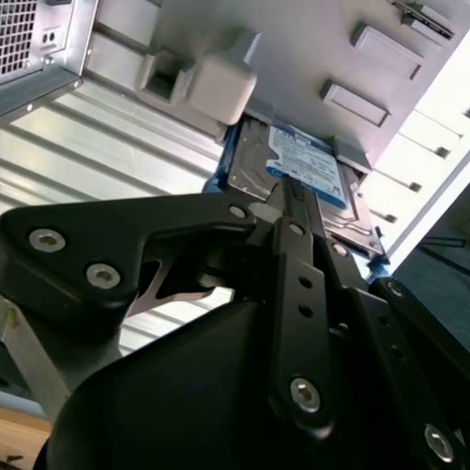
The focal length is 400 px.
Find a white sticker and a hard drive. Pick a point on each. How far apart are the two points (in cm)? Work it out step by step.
White sticker: at (306, 160), depth ≈ 28.6 cm
Hard drive: at (268, 153), depth ≈ 26.4 cm
Gap across the image ≈ 2.8 cm
Depth gap = 28.6 - 26.4 = 2.2 cm
Straight-line distance = sqrt(gap across the image^2 + depth gap^2) = sqrt(2.8^2 + 2.2^2) = 3.6 cm
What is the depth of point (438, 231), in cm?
134.4
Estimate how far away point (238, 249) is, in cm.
11.6
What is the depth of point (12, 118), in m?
0.25
